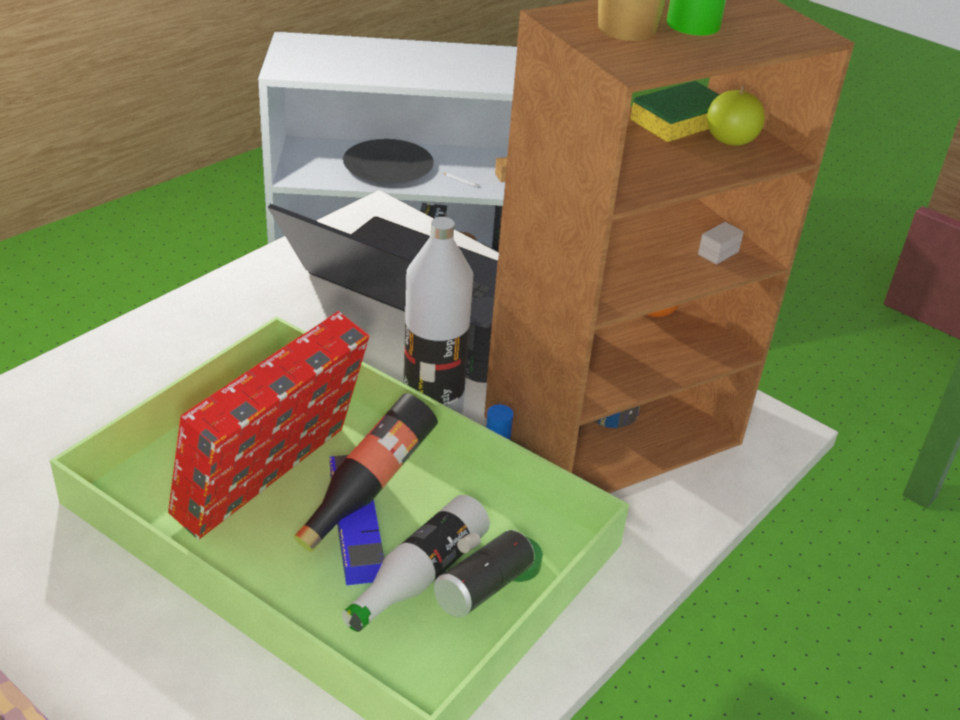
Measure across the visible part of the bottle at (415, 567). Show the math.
Actual size ≈ 5.7 cm
Edge pixels: (398, 547), (430, 584)
Size in pixels = √((430 - 398)² + (584 - 547)²) = 49 px
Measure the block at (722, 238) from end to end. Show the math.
Actual size ≈ 5.5 cm
Edge pixels: (711, 261), (729, 224)
Size in pixels = √((729 - 711)² + (261 - 224)²) = 41 px
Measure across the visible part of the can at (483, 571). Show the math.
Actual size ≈ 5.1 cm
Edge pixels: (471, 554), (497, 591)
Size in pixels = √((497 - 471)² + (591 - 554)²) = 45 px
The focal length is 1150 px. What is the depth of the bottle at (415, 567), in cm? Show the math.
Distance = focal length · actual size / size in pixels = 1150 · 5.7 / 49 = 133.8 cm
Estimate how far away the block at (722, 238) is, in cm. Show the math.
Distance = focal length · actual size / size in pixels = 1150 · 5.5 / 41 = 154.3 cm
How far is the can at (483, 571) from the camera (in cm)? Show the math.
Distance = focal length · actual size / size in pixels = 1150 · 5.1 / 45 = 130.3 cm
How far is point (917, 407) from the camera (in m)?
3.253
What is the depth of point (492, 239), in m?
3.149
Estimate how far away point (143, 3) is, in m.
3.559
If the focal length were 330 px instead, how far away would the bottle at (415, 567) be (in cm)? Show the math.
Distance = focal length · actual size / size in pixels = 330 · 5.7 / 49 = 38.4 cm
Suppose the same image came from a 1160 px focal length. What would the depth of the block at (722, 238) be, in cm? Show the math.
Distance = focal length · actual size / size in pixels = 1160 · 5.5 / 41 = 155.6 cm
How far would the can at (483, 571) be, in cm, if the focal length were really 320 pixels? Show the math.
Distance = focal length · actual size / size in pixels = 320 · 5.1 / 45 = 36.3 cm
